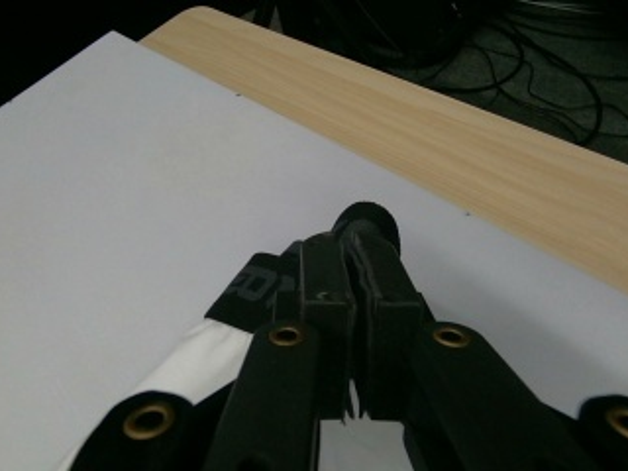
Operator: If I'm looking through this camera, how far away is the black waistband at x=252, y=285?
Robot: 13.9 centimeters
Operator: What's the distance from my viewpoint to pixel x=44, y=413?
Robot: 21.4 centimeters
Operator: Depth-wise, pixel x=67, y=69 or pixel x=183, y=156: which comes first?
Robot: pixel x=183, y=156
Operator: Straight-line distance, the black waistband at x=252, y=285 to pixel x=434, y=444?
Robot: 8.5 centimeters
